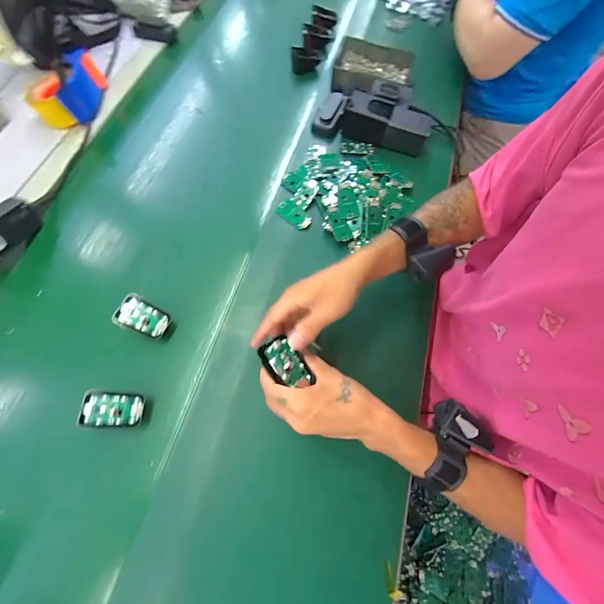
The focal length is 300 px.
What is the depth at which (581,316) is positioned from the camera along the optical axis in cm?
21.8

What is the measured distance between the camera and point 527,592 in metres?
0.616

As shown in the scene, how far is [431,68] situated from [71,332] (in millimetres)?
953

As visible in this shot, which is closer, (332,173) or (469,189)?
(469,189)

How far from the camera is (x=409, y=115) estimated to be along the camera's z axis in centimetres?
56.6

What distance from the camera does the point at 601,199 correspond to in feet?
0.694

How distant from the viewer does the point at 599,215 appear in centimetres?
20.8

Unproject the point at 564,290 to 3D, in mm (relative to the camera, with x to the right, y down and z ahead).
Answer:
(203, -9, 231)

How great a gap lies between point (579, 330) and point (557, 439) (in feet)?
0.330

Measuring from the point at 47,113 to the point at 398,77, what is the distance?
71.4 centimetres

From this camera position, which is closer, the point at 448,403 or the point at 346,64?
the point at 448,403

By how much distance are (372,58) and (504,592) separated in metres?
1.156

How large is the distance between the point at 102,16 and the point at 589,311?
3.724ft

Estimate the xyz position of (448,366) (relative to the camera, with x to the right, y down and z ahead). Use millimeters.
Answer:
(219, 96, 445)

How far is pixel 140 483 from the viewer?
57.5 centimetres

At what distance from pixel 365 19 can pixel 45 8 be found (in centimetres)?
76.6

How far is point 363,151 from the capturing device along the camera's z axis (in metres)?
0.574

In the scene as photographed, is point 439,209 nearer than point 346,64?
Yes

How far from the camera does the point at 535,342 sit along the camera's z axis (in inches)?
10.45

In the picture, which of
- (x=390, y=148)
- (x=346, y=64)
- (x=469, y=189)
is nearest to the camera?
(x=469, y=189)

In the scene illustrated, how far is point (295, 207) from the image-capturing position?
51.3 centimetres

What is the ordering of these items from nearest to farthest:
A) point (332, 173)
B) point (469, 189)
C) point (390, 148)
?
point (469, 189)
point (332, 173)
point (390, 148)

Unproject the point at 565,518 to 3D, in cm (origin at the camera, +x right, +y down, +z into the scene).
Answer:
(22.8, 18.7, 25.8)
